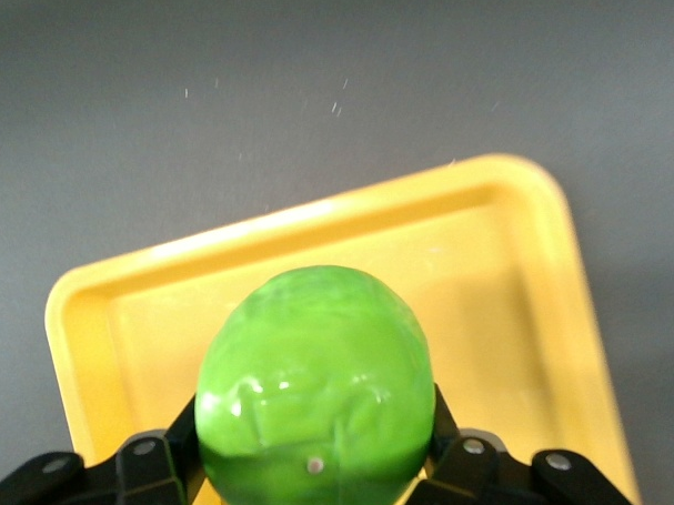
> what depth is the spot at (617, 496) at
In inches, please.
~3.5 in
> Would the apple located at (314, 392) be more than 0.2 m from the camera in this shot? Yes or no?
no
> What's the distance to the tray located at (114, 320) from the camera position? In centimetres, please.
~30.7 cm
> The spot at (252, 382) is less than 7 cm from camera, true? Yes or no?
no
